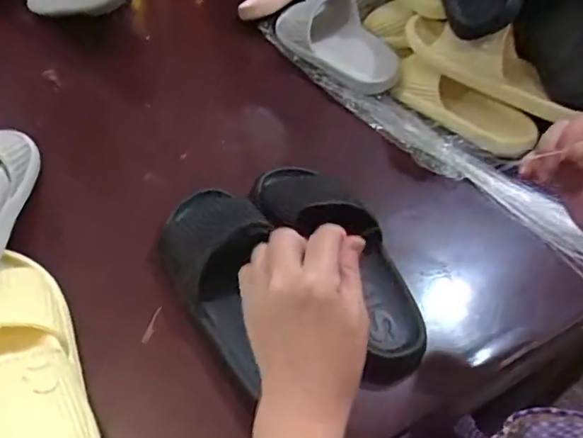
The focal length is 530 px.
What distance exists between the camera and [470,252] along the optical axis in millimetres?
612

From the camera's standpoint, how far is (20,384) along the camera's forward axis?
0.356 meters

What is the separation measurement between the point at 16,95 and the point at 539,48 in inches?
30.94

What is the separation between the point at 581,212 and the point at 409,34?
0.430 m

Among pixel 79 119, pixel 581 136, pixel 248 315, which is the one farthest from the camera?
pixel 79 119

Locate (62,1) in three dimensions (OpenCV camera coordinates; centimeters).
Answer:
(-40.7, -38.7, 93.9)

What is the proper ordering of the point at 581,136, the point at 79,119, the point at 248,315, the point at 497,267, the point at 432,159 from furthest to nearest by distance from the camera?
the point at 79,119 > the point at 432,159 > the point at 497,267 > the point at 581,136 > the point at 248,315

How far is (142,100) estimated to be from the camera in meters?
0.835

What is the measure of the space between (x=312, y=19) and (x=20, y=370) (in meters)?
0.703

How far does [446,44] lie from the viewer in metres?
0.672

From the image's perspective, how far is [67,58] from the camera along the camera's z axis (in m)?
0.848

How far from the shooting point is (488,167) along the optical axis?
26.10 inches

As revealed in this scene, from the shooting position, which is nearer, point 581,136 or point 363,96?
point 581,136

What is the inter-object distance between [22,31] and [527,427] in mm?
871

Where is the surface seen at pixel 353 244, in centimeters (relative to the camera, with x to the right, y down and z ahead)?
(4.3, 1.7, 36.3)

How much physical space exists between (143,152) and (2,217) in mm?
348

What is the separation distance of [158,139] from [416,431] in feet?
1.841

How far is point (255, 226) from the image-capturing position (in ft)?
1.624

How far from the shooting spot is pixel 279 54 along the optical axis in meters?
0.814

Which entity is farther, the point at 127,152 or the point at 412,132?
the point at 127,152

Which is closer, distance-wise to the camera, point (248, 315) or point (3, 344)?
point (248, 315)

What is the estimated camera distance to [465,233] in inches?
24.31

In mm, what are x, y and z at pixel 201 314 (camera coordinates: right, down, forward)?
(-87, 92, 511)
